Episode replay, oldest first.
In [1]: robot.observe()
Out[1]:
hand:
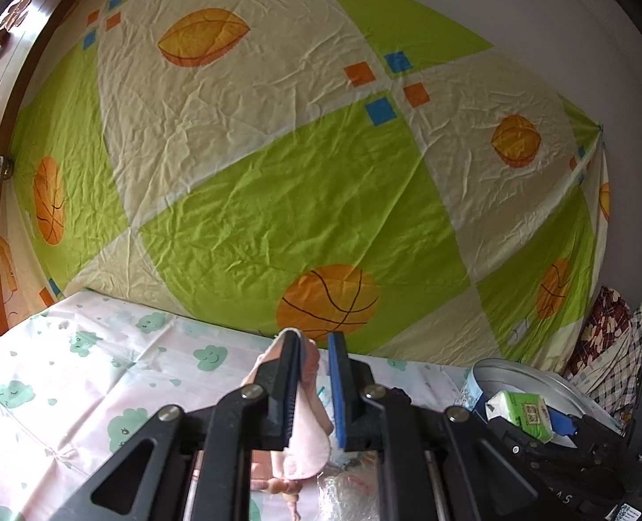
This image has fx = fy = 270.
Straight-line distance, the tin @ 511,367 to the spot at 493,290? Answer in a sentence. The estimated distance from the spot at 493,290 to the tin @ 511,367 is 159 millimetres.
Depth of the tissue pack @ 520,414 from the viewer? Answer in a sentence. The z-distance from the camera to the tissue pack @ 520,414 is 141 millimetres.
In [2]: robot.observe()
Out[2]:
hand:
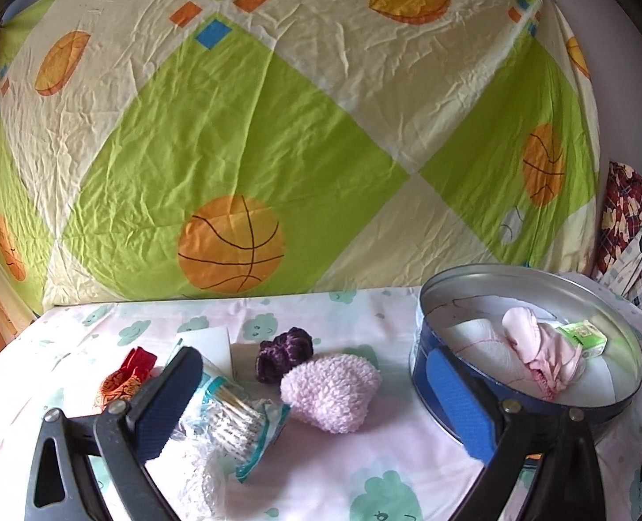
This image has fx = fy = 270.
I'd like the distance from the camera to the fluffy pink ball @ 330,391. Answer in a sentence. The distance between the camera and the fluffy pink ball @ 330,391 comes out to 181 millimetres.
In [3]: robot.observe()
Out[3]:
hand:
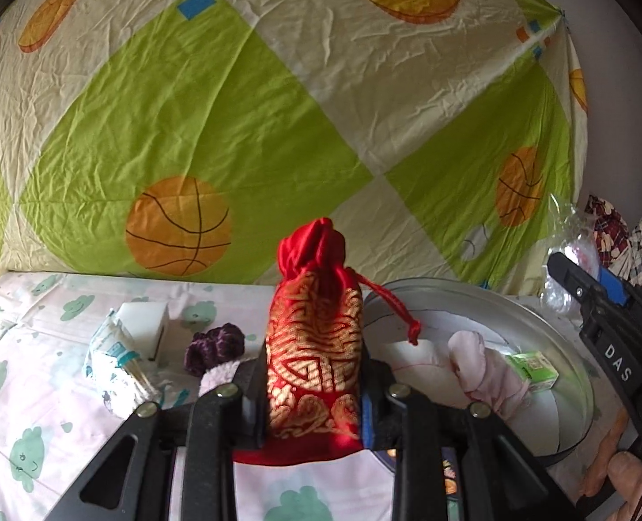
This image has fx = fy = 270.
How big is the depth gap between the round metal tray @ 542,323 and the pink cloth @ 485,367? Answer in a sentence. The round metal tray @ 542,323 is farther from the camera than the pink cloth @ 485,367 by 61 millimetres.
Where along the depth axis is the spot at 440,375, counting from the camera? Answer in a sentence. The range from the camera to the spot at 440,375 is 189 millimetres.
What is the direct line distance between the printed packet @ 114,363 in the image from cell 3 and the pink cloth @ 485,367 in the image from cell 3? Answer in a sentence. The segment joining the printed packet @ 114,363 in the image from cell 3 and the pink cloth @ 485,367 in the image from cell 3 has a length of 302 millimetres.
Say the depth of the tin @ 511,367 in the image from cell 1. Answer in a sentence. In camera coordinates, the tin @ 511,367 in the image from cell 1 has a depth of 389 millimetres.
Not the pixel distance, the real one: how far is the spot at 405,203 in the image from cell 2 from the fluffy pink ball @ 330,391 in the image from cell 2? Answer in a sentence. The fluffy pink ball @ 330,391 in the image from cell 2 lies at a distance from the spot at 405,203 in the image from cell 2 of about 277 millimetres.
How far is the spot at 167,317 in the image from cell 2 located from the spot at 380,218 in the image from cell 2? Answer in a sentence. The vector from the spot at 167,317 in the image from cell 2 to the spot at 380,218 in the image from cell 2 has a length of 340 millimetres.
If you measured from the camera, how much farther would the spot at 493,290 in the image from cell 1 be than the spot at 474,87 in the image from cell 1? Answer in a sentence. The spot at 493,290 in the image from cell 1 is more remote from the camera than the spot at 474,87 in the image from cell 1 by 114 millimetres.
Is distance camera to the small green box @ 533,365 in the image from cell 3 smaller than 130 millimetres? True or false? false
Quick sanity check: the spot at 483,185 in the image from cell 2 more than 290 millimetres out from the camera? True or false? true
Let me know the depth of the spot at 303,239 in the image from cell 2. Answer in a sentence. The spot at 303,239 in the image from cell 2 sits 356 millimetres from the camera.
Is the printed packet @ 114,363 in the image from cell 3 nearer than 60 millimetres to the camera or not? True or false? false
